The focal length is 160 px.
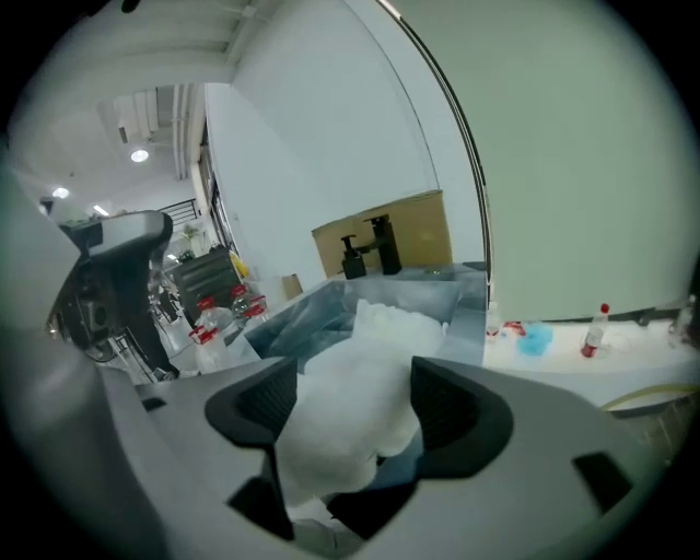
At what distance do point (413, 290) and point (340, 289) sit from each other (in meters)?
0.264

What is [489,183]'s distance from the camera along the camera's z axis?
0.385 metres

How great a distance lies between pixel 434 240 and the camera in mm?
425

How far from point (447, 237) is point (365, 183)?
32.8 cm

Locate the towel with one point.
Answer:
(340, 438)

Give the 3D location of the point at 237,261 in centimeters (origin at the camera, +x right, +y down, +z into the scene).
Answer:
(-149.8, -21.1, 196.5)

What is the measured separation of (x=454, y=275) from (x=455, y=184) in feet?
0.762

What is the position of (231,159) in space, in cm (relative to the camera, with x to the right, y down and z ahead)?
(-112.5, -113.3, 116.5)

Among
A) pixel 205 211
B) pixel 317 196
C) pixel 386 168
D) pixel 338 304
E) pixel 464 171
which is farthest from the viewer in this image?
pixel 205 211

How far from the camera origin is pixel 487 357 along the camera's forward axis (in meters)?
0.480

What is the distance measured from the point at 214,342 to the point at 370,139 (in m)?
1.137

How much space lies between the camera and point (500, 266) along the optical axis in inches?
17.88

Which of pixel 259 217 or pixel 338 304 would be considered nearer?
pixel 338 304

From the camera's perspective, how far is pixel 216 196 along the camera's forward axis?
285.4 centimetres

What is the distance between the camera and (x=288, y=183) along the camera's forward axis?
0.784m

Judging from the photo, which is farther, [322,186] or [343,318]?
[322,186]

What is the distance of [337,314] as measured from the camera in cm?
58.6

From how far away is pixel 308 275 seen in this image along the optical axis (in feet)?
3.273
